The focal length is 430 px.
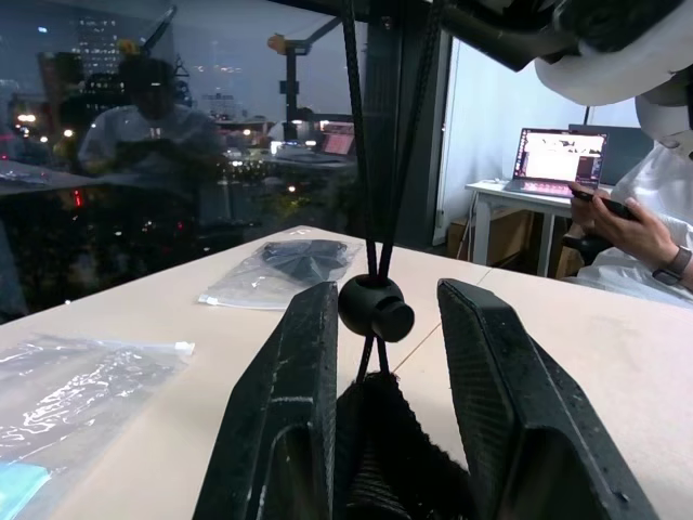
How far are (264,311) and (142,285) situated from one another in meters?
0.20

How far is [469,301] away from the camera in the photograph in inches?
3.23

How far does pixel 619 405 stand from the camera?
375 mm

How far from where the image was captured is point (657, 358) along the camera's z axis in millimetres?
446

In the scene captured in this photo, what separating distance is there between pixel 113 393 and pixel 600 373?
0.46 metres

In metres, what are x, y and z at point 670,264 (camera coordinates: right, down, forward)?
(0.615, 0.003, 0.804)

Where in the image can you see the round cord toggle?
(376, 309)

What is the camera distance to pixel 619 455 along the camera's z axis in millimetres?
58

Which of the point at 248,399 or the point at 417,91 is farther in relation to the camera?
the point at 417,91

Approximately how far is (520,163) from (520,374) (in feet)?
5.74

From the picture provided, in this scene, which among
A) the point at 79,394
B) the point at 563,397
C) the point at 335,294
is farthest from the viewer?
the point at 79,394

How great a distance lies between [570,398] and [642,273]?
38.73 inches

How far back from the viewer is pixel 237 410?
0.06 meters

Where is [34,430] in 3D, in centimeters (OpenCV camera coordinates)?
(-24.1, 13.0, 32.9)

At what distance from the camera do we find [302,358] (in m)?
0.07

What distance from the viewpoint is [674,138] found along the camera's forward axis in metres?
0.21

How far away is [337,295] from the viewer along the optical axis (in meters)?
0.10

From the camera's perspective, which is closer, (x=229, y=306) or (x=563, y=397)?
(x=563, y=397)
